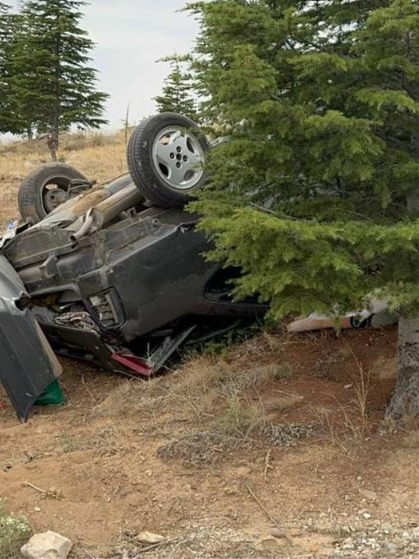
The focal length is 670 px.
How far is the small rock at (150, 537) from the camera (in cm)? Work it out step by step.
Edges: (136, 535), (162, 542)
Physical span: about 14.6 cm
Span in the image = sqrt((162 - 136)^2 + (542 - 535)^2) = 27 px
Depth = focal length * physical span / span in the image = 670 * 14.6 / 27 = 362.3 cm
